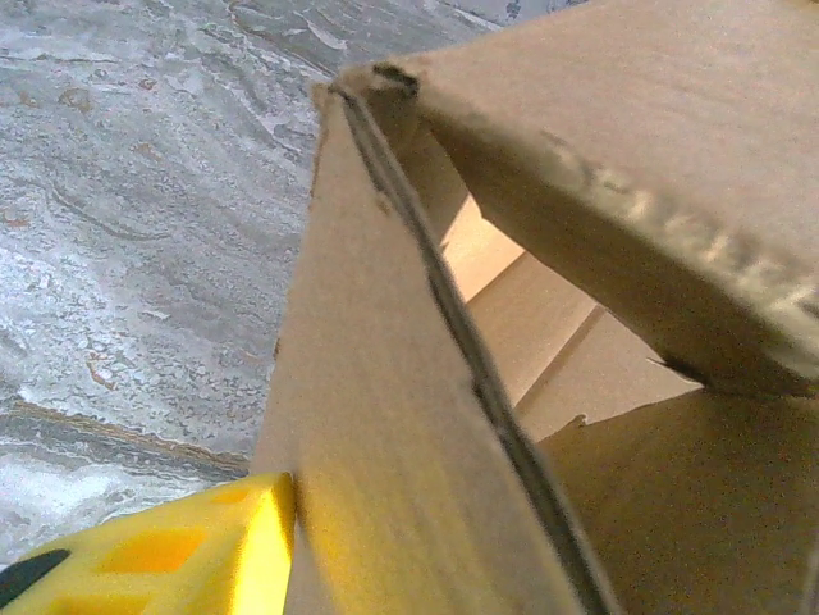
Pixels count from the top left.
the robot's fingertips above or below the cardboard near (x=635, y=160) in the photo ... below
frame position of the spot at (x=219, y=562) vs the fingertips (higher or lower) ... lower
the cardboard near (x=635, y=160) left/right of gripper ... right
